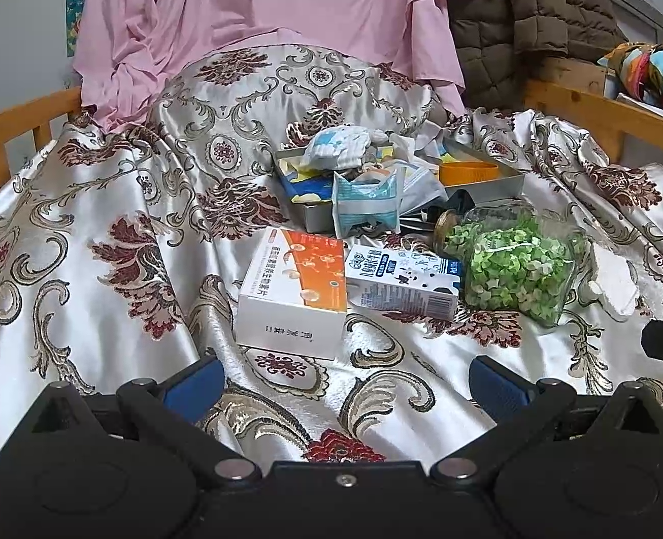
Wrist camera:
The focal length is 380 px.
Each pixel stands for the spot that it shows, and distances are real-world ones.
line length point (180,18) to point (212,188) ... 75 cm
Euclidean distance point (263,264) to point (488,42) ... 90 cm
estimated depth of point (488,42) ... 80 cm
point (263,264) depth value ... 29 cm
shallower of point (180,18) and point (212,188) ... Point (212,188)
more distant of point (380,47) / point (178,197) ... Point (380,47)
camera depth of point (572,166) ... 55 cm
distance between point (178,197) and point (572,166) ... 62 cm
